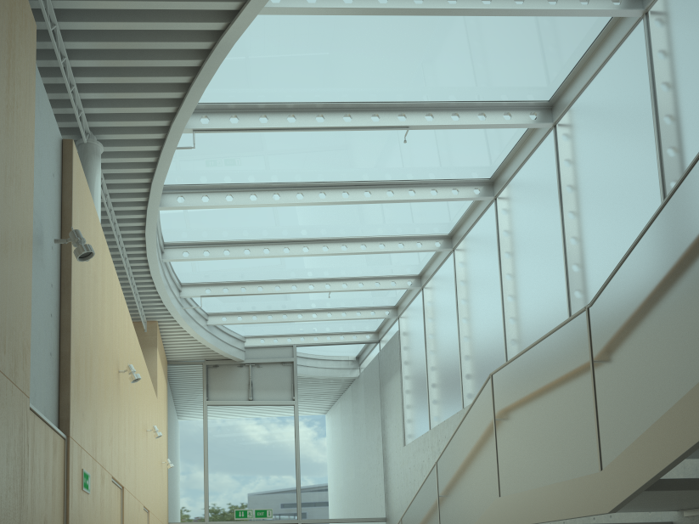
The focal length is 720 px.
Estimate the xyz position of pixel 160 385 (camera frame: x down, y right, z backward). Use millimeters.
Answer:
(2202, -3496, -13213)

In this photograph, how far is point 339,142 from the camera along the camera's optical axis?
9.08 metres

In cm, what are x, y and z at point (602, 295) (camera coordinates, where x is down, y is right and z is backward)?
(21, 146, -436)

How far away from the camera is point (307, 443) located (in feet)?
50.4

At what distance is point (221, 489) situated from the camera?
1463 cm

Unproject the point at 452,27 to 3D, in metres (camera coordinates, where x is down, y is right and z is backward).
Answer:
(-2.03, 0.92, -7.52)

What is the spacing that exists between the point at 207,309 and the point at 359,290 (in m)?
3.03

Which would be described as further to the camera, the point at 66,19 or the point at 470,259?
the point at 470,259

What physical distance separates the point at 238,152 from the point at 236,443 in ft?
26.1

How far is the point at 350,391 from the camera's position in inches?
631

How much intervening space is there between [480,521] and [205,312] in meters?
9.35

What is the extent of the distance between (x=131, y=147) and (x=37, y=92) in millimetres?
3070

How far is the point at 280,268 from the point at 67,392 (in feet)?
26.2

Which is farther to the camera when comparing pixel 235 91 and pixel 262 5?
pixel 235 91

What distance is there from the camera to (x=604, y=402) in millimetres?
4185

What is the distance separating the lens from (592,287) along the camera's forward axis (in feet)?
25.0

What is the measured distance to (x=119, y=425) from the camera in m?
6.96

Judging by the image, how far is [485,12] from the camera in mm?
7032

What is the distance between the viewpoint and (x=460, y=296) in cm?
1149

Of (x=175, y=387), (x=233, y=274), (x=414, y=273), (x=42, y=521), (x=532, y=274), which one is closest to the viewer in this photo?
(x=42, y=521)

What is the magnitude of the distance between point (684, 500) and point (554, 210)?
4.52 m

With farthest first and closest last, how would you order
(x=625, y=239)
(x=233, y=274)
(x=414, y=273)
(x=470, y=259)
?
(x=414, y=273) > (x=233, y=274) > (x=470, y=259) > (x=625, y=239)

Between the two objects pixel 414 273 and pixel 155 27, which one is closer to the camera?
pixel 155 27
